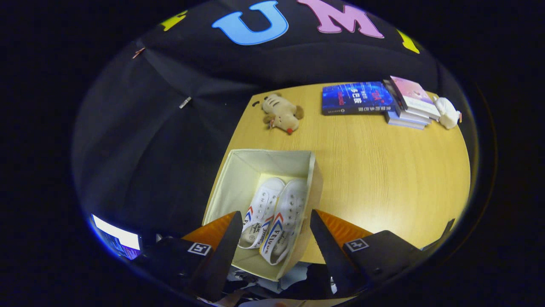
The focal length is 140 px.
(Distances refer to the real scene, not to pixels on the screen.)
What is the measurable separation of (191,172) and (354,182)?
2.894 feet

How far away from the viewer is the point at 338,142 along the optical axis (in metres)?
0.411

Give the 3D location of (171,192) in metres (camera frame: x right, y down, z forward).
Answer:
(-0.644, 0.239, 0.659)

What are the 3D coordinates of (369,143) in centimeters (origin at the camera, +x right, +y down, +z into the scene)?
(28.7, -5.6, 36.2)

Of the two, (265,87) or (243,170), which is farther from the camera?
(265,87)

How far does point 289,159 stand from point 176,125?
809mm

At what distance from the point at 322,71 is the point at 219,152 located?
0.886 m

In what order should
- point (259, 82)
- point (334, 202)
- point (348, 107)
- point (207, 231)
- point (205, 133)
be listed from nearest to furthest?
point (207, 231) < point (334, 202) < point (348, 107) < point (259, 82) < point (205, 133)

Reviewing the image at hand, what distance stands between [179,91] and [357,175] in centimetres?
107.5

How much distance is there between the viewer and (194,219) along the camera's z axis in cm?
75.1

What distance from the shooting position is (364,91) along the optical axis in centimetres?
38.8

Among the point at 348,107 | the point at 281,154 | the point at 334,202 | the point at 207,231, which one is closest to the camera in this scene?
the point at 207,231

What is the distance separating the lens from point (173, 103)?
64.2 cm

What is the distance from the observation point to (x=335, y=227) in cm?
10.2

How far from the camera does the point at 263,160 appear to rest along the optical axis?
32.4cm

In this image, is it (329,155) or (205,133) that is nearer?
(329,155)

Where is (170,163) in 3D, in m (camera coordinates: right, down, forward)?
(-0.642, 0.034, 0.666)

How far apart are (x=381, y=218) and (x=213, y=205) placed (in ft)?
1.342

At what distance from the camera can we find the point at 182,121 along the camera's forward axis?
717 mm

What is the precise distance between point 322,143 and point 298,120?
0.159 m

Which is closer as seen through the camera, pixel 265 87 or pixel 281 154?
pixel 281 154

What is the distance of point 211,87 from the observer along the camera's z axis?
728 mm

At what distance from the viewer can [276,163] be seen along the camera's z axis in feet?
1.057
